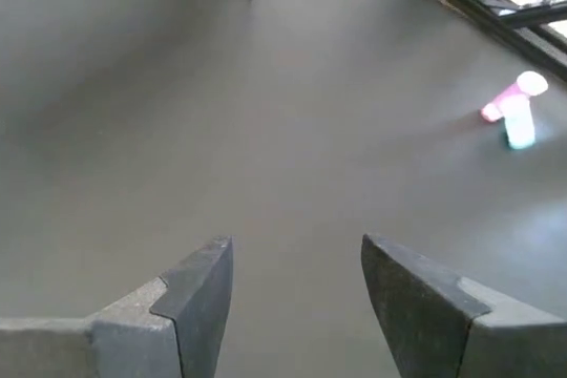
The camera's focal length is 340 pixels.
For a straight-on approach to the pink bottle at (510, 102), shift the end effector 277 millimetres right and 20 millimetres up.
